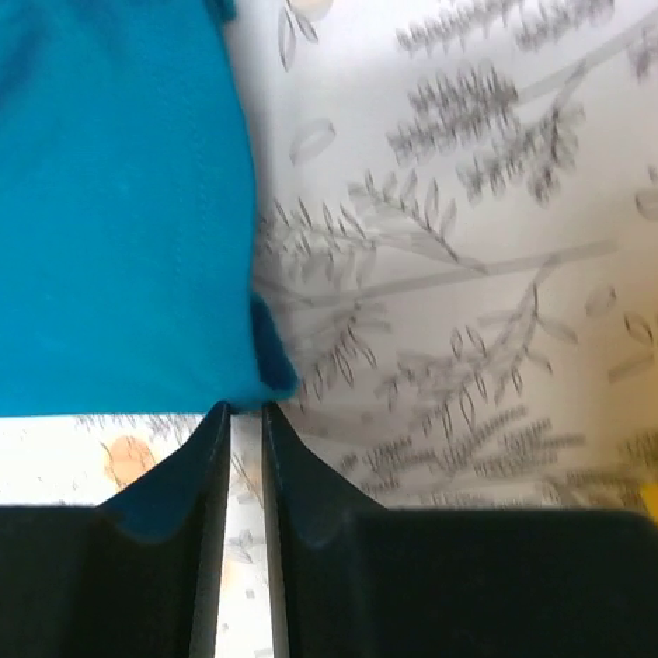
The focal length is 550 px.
Prompt: Tell me whether the teal cloth seen at [30, 206] is left or right of the end effector.
Response: It's left for the teal cloth seen at [30, 206].

Prompt: What's the remaining forward stroke to the teal cloth seen at [30, 206]?
Response: Approximately 4.7 centimeters.

